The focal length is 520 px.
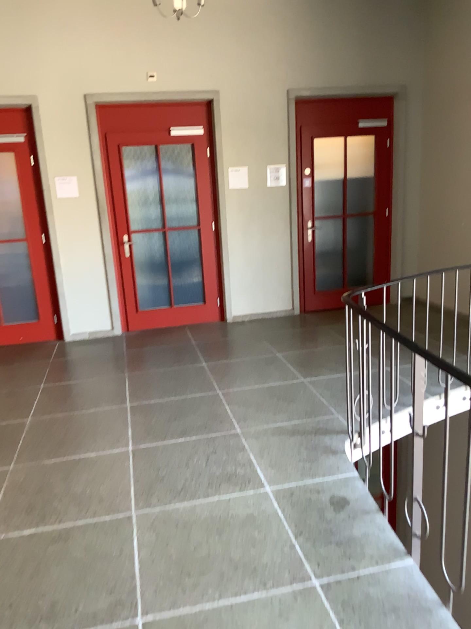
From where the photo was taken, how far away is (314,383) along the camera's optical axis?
4031 millimetres

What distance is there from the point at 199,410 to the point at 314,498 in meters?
1.27

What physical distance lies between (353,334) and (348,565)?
116 cm

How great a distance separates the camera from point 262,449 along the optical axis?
3090 millimetres

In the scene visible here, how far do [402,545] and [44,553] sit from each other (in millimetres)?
1563

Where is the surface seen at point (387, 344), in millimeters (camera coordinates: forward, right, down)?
(2303, 676, 161)

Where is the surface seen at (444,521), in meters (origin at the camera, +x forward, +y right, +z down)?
(1.91, 0.77, 0.78)

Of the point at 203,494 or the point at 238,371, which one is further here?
the point at 238,371

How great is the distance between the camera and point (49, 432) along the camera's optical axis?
345 cm

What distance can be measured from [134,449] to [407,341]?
1769 millimetres

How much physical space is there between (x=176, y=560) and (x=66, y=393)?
2.20 m

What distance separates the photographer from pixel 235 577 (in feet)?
6.91

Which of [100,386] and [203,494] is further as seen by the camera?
[100,386]

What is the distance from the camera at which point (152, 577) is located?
6.96 feet

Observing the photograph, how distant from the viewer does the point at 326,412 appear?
11.6 feet

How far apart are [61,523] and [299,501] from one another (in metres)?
1.16

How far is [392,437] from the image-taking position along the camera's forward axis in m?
2.34

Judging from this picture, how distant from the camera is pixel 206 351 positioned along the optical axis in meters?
4.87

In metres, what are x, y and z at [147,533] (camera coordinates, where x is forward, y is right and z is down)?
(2.39, -0.40, 1.03)

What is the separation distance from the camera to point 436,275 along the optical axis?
11.2ft
